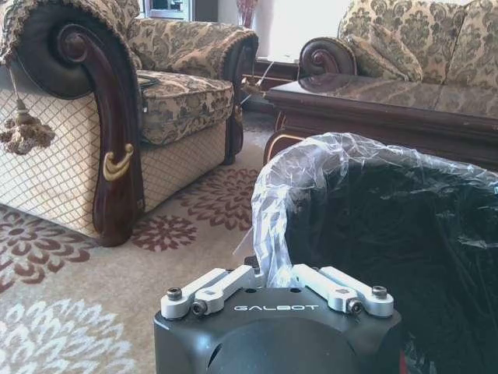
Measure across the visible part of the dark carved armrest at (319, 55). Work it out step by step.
Real size: about 30.0 cm
Opposite edges: (300, 56), (353, 55)
Apparent size = sqrt((353 - 300)^2 + (56 - 55)^2) = 53 px
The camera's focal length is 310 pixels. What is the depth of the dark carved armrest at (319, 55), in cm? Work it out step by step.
Depth = focal length * real size / apparent size = 310 * 30.0 / 53 = 175.5 cm
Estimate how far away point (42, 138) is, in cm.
64.0
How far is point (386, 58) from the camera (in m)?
1.770
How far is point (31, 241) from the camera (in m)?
0.954
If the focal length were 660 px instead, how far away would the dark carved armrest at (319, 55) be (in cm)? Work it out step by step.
Depth = focal length * real size / apparent size = 660 * 30.0 / 53 = 373.6 cm
